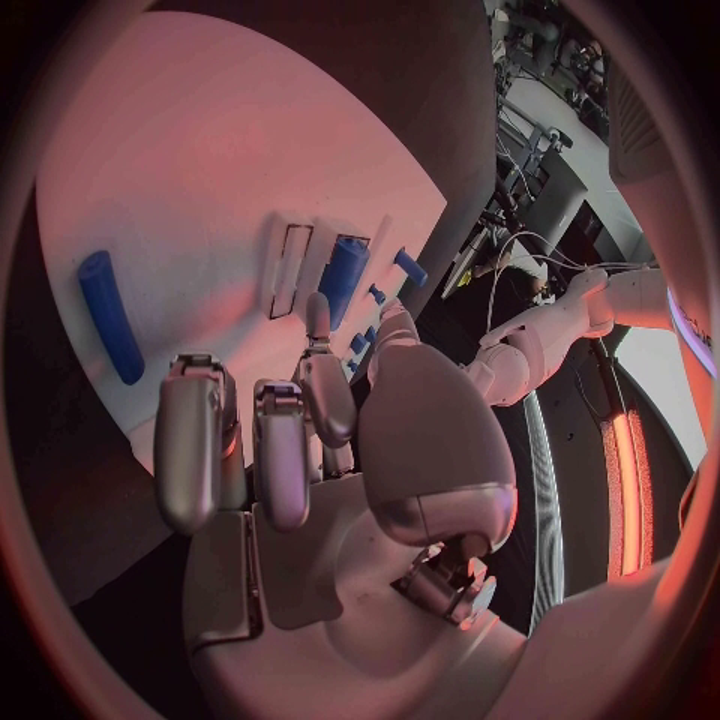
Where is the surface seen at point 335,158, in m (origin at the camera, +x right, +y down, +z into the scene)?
(-0.011, -0.093, 0.095)

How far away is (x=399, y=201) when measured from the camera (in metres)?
0.17

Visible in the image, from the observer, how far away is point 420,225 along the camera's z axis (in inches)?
9.37

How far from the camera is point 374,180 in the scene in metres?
0.13

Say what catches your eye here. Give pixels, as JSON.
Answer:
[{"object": "blue cylinder", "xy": [113, 315]}]

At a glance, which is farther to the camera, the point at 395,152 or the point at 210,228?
the point at 395,152

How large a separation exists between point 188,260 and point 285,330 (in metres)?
0.10

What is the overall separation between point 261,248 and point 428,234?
0.872 feet

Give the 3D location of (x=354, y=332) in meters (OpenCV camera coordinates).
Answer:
(0.001, -0.030, 0.287)

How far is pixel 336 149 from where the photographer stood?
3.59 inches

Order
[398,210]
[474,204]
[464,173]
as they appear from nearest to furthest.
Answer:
[398,210] → [464,173] → [474,204]

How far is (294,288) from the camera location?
0.413 ft

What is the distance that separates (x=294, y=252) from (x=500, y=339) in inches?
13.65

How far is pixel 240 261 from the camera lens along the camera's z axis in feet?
0.31

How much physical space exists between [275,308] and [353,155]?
0.09 m

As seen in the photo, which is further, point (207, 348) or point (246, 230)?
point (207, 348)

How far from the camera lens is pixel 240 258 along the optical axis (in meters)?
0.09

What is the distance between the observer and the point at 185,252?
0.07 metres
